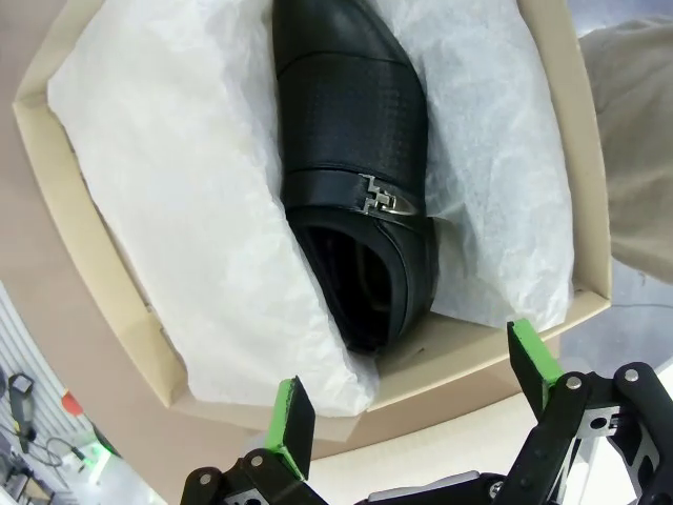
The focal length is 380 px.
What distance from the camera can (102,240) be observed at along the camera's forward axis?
30.7cm

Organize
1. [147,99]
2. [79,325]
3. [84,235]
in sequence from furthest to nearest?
[79,325] → [84,235] → [147,99]

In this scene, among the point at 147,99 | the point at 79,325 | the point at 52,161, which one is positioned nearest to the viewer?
the point at 147,99

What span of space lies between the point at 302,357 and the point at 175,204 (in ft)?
0.439

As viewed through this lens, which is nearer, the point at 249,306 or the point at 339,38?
the point at 339,38

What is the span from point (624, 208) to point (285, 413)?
0.473 m

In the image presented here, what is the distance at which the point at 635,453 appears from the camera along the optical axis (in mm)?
74

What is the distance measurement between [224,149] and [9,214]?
1.056 feet

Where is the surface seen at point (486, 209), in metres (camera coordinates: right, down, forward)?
(0.097, -0.032, 0.237)

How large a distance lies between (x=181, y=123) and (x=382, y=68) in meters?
0.123

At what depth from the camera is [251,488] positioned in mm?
93

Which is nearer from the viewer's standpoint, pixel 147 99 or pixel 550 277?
pixel 147 99

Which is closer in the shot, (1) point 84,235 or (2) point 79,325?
(1) point 84,235

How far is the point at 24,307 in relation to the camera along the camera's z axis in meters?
0.352

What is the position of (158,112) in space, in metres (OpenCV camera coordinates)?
(-0.109, -0.089, 0.202)

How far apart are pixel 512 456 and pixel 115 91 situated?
0.497 m

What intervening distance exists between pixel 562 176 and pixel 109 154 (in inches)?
13.28

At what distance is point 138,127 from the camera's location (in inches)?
8.69

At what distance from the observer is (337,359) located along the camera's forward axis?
0.797 feet

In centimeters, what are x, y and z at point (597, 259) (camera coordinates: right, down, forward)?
(19.8, 0.0, 24.6)

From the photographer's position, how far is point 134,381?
39.4 cm

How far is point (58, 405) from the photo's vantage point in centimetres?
55.1

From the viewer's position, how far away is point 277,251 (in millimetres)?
217
